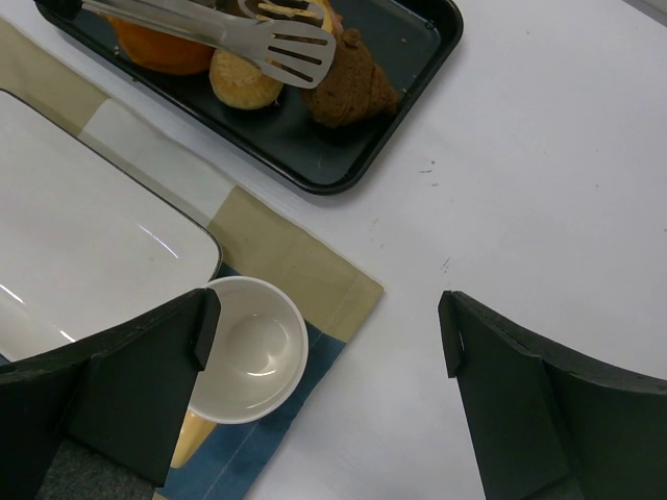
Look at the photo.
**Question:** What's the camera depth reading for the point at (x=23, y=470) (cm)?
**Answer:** 6.9 cm

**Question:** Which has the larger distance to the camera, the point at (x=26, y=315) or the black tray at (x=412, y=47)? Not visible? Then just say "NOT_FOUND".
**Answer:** the black tray at (x=412, y=47)

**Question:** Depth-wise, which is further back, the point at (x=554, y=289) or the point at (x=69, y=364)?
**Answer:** the point at (x=554, y=289)

